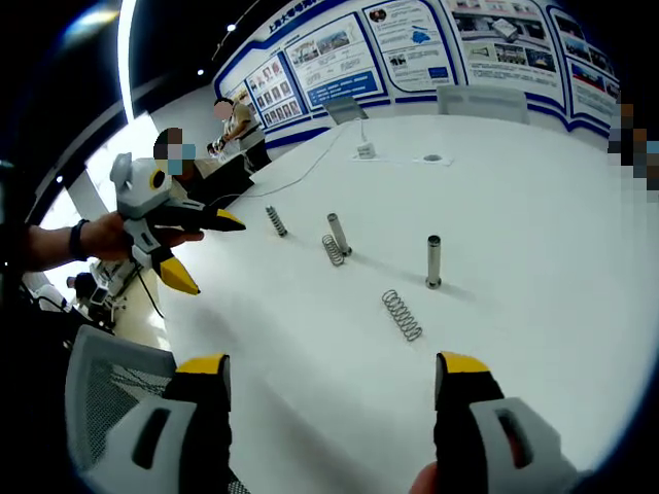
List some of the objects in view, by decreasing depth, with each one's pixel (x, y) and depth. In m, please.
- blue white poster: [273, 92], 2.494 m
- gray mesh chair: [342, 110], 1.717 m
- white power adapter: [366, 150], 0.480 m
- metal spring: [272, 213], 0.329 m
- metal spring: [334, 252], 0.282 m
- metal cylindrical pin: [335, 224], 0.243 m
- metal spring: [397, 309], 0.192 m
- metal cylindrical pin: [434, 279], 0.191 m

